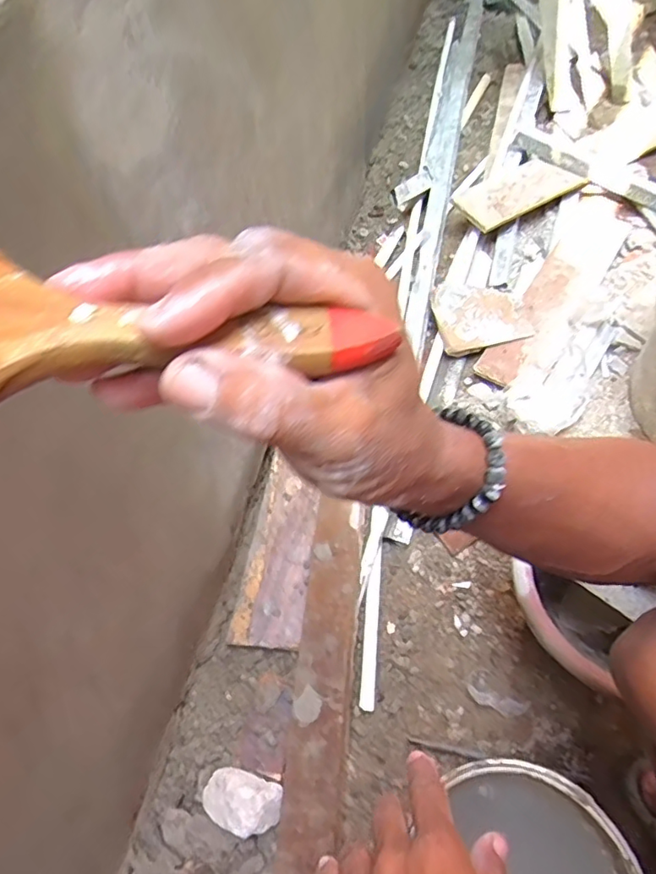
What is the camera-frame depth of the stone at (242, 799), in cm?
58.5
